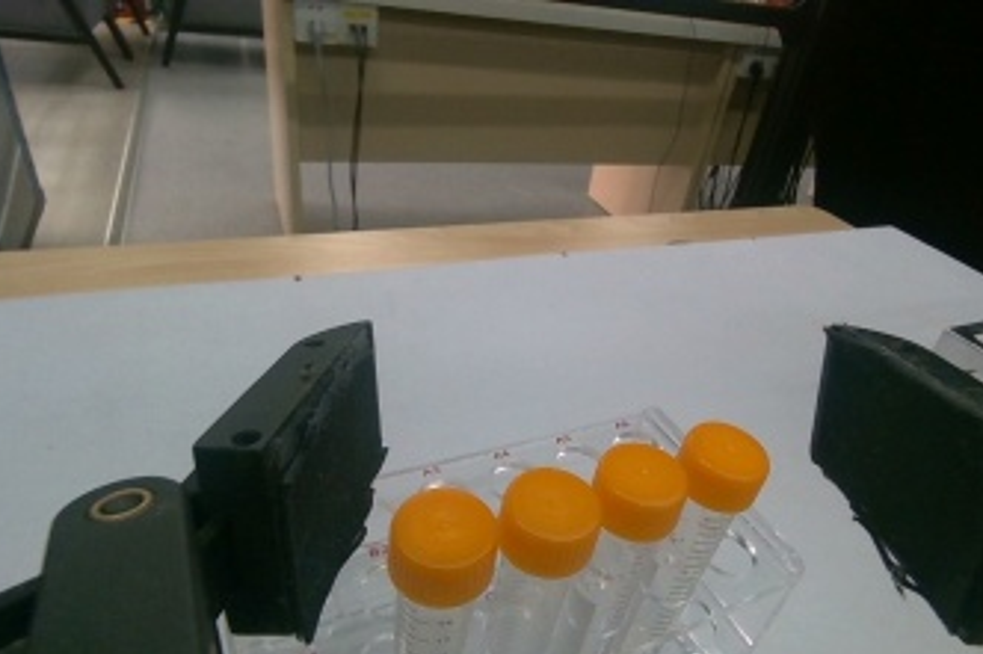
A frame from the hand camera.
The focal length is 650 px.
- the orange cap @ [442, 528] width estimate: 2 cm
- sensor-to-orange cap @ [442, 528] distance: 12 cm
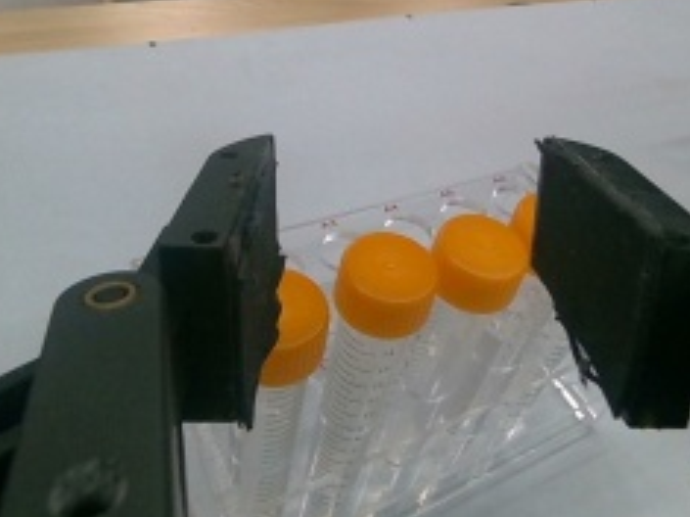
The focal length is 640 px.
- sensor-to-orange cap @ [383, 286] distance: 13 cm
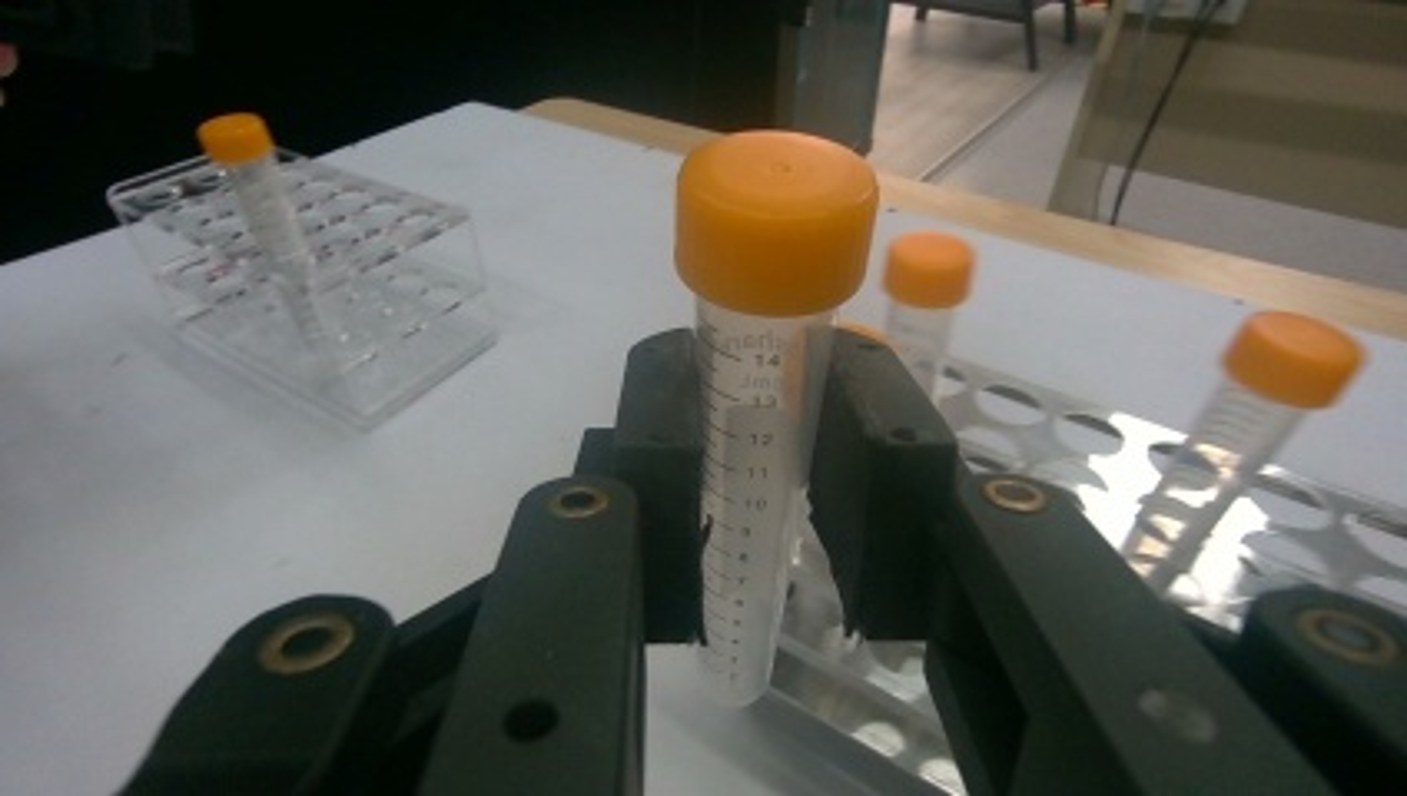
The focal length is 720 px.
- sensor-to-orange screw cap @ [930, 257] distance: 17 cm
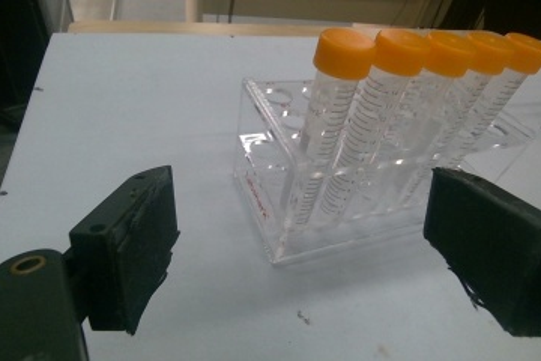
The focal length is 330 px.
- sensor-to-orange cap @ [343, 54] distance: 11 cm
